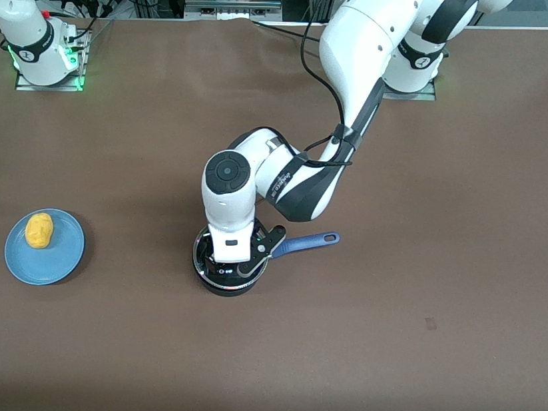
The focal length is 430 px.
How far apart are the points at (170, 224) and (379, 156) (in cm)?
59.7
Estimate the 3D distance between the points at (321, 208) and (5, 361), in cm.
80.9
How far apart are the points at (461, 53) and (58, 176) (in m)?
1.224
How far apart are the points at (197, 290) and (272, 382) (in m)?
0.277
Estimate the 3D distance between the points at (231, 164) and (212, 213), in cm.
9.6
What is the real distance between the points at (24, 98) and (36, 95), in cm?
3.6
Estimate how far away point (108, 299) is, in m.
1.062
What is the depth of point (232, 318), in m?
1.047
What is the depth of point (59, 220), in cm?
111.6
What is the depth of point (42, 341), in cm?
102.6
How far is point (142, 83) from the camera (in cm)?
126.3
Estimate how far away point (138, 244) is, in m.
1.107
